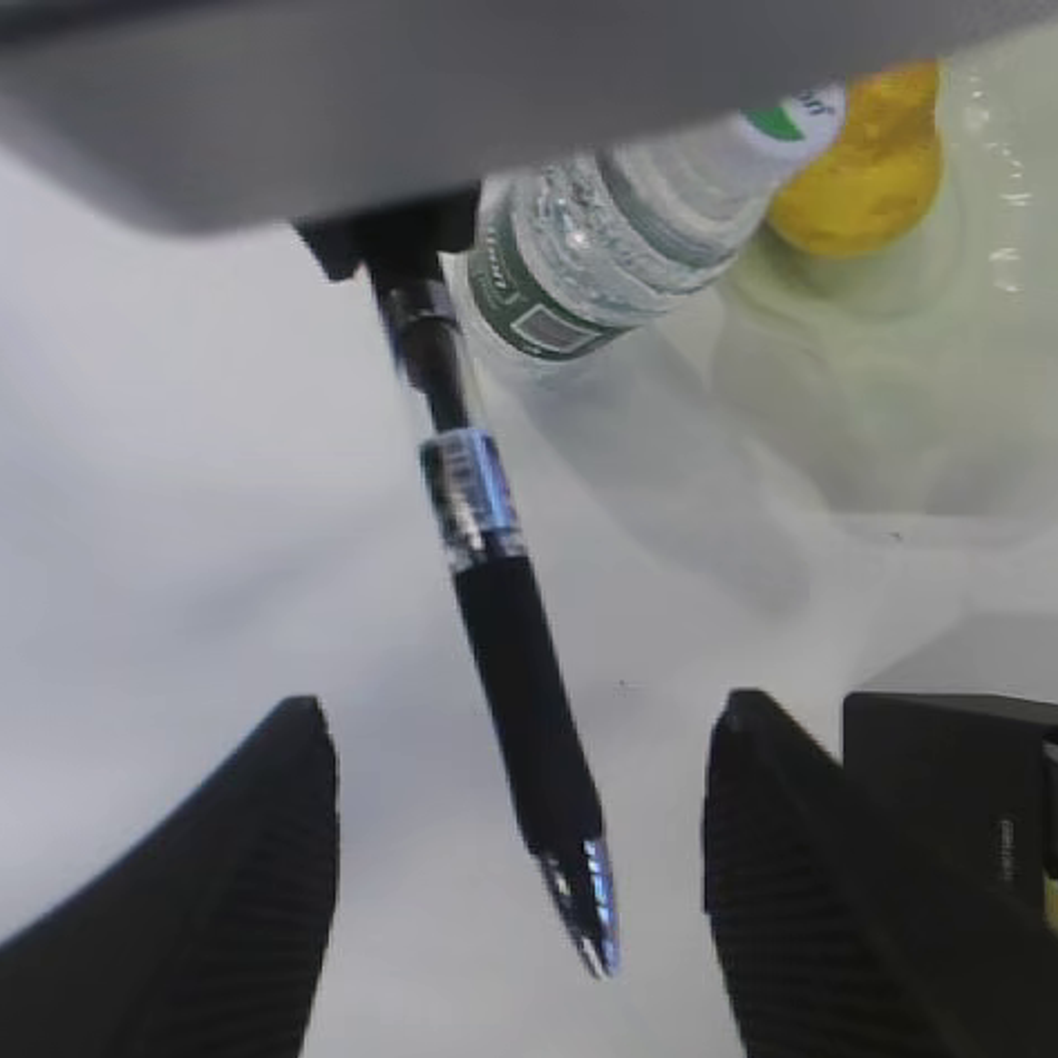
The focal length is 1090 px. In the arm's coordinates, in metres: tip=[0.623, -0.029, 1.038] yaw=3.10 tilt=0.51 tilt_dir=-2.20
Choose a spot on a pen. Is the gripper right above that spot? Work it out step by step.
Pen: at (502, 602)
Going straight down, the gripper lands at: (277, 567)
Offset right in the image ~ 0.011 m
Offset up in the image ~ 0.009 m, ignoring height (the point only appears below the landing spot because of the viewpoint)
Image right, in the arm's axes = (cos(yaw), sin(yaw)) = (cos(3.10), sin(3.10)) = (-0.999, 0.042)
Image up, in the arm's axes = (-sin(yaw), cos(yaw)) = (-0.042, -0.999)
Move = offset right * image right + offset up * image up = 0.011 * (-0.999, 0.042) + 0.009 * (-0.042, -0.999) = (-0.011, -0.009) m
Target = tip + move = (0.623, -0.029) + (-0.011, -0.009) = (0.612, -0.038) m
Distance to move = sqrt((-0.011)**2 + (-0.009)**2) = 0.014 m
Lined up (within 0.02 m)? 0.014 < 0.02, so yes
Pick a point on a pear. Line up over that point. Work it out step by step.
Pear: at (864, 182)
Going straight down, the gripper lands at: (277, 567)
Offset right in the image ~ 0.195 m
Offset up in the image ~ 0.130 m
Image right, in the arm's axes = (cos(yaw), sin(yaw)) = (cos(3.10), sin(3.10)) = (-0.999, 0.042)
Image up, in the arm's axes = (-sin(yaw), cos(yaw)) = (-0.042, -0.999)
Move = offset right * image right + offset up * image up = 0.195 * (-0.999, 0.042) + 0.130 * (-0.042, -0.999) = (-0.200, -0.122) m
Target = tip + move = (0.623, -0.029) + (-0.200, -0.122) = (0.423, -0.151) m
Distance to move = sqrt((-0.200)**2 + (-0.122)**2) = 0.234 m
Already lined up (within 0.02 m)? 0.234 >= 0.02, so no
